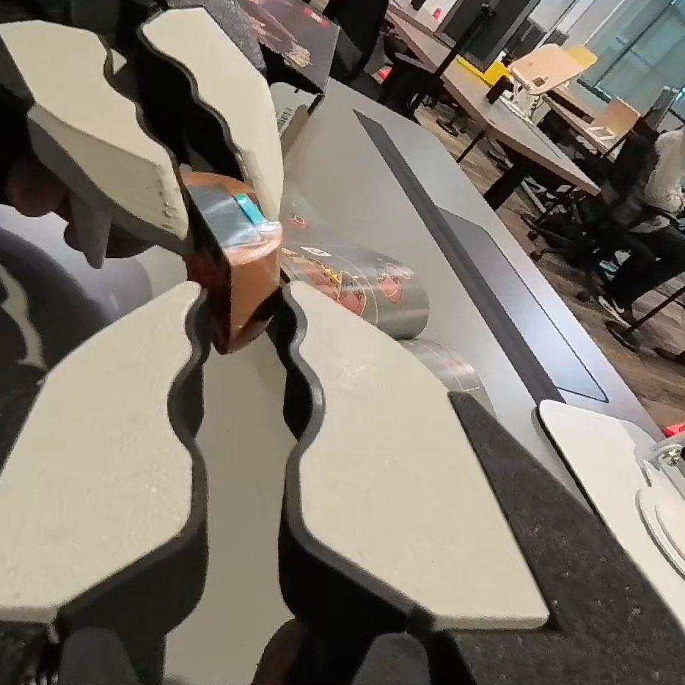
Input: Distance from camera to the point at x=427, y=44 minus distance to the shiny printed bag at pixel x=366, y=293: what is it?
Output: 250.6 cm
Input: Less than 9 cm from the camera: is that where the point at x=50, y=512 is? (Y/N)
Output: Y
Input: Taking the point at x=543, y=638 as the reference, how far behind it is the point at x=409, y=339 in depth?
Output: 32.6 cm
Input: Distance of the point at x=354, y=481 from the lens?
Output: 8.1 cm
